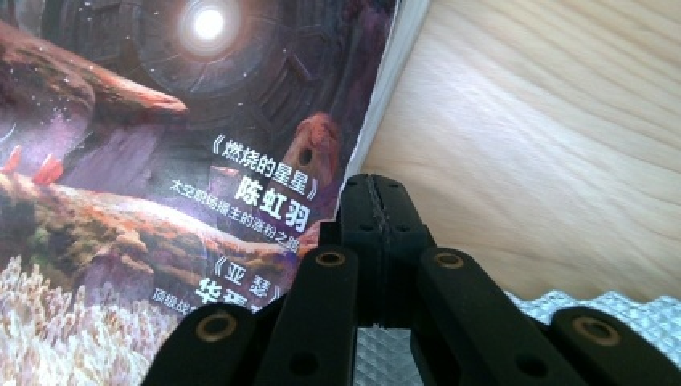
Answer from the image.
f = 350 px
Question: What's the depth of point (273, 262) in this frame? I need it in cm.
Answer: About 10.9 cm.

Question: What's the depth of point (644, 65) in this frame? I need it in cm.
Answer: About 10.5 cm from the camera.

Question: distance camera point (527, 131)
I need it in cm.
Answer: It's roughly 10.8 cm from the lens.

